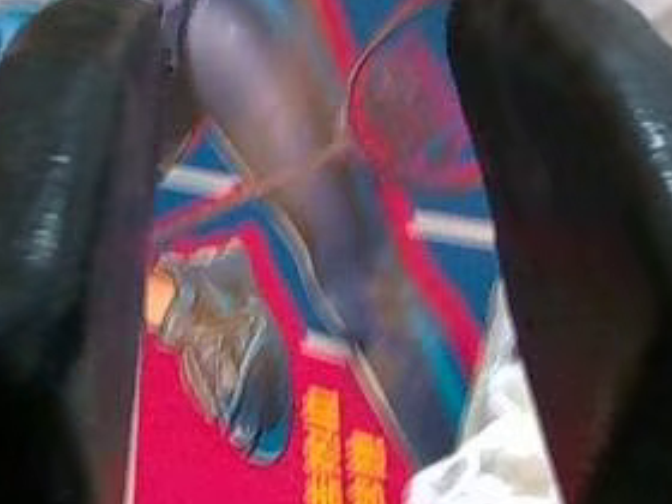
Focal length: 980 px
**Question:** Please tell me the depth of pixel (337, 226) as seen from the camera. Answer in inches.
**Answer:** 7.3 inches

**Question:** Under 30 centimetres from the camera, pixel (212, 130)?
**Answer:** Yes

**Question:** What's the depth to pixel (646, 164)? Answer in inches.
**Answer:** 2.5 inches

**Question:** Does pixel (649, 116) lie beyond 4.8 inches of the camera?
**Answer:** No

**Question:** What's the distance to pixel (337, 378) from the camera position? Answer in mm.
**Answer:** 177 millimetres

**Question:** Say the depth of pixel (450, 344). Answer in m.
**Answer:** 0.174 metres

